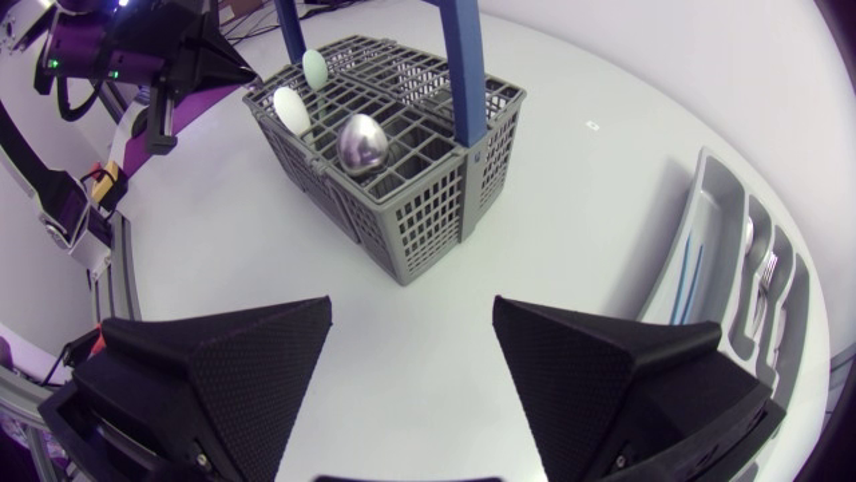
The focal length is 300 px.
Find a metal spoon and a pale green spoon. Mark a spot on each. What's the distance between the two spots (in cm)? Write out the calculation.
Metal spoon: pixel (363, 139), depth ≈ 15.3 cm
Pale green spoon: pixel (314, 62), depth ≈ 21.2 cm
Gap in the image plane ≈ 10.3 cm
Depth gap = 21.2 - 15.3 = 5.9 cm
Straight-line distance = √(gap in the image plane² + depth gap²) = √(10.3² + 5.9²) = 11.9 cm
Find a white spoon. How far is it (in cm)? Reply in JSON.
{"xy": [290, 107], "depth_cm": 18.0}
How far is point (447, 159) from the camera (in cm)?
16.6
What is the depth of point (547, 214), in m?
0.281
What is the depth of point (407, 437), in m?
0.187
